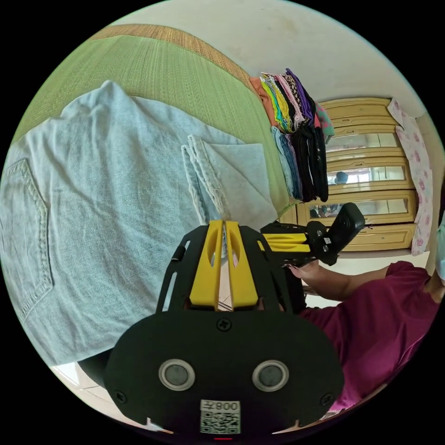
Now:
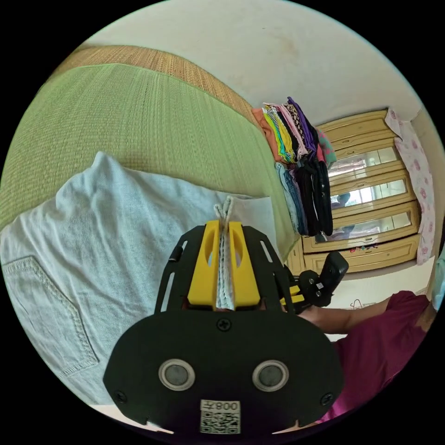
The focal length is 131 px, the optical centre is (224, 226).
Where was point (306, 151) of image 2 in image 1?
[303, 119]
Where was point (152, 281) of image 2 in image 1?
[131, 183]
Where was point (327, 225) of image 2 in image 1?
[323, 189]
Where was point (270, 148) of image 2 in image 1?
[267, 114]
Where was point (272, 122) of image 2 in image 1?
[270, 90]
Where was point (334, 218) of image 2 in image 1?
[331, 194]
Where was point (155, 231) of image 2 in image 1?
[141, 139]
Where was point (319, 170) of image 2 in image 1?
[315, 135]
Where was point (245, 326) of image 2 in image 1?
on the gripper
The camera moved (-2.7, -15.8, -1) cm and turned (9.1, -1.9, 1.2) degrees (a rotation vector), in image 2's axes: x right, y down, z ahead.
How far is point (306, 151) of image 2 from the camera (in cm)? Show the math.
Same point in image 1: (303, 119)
Lens distortion: too large to triangulate
Depth ≈ 90.3 cm
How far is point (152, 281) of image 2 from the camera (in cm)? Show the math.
Same point in image 1: (131, 183)
Lens distortion: too large to triangulate
Depth ≈ 23.3 cm
